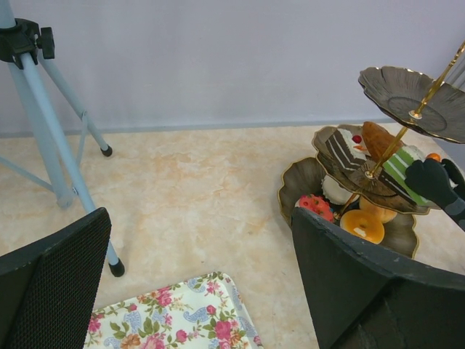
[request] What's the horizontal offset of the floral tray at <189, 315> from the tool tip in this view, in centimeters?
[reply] Left: 1.5 cm
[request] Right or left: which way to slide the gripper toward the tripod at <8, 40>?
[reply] Left
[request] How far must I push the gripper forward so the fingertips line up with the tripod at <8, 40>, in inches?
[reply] Roughly 7.5 in
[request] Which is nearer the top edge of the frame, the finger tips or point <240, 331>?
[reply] The finger tips
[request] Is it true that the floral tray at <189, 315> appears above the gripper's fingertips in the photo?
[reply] No
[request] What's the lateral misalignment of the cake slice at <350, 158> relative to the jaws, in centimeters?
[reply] Right: 22.0 cm
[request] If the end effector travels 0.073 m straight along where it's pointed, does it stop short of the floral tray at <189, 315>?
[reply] No
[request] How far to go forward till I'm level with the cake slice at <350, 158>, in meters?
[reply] Roughly 0.234 m
